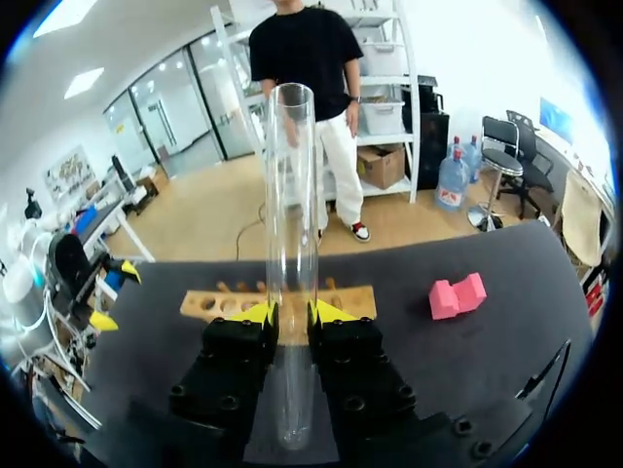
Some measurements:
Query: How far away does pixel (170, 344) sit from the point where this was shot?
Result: 0.264 m
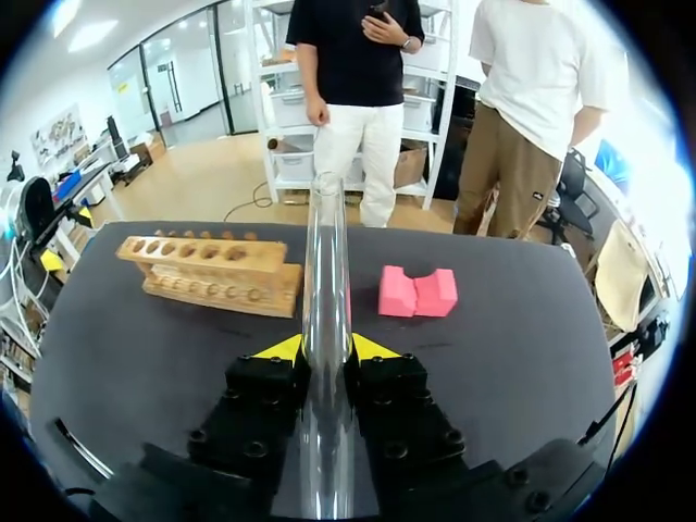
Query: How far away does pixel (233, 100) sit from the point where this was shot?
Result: 2.641 m
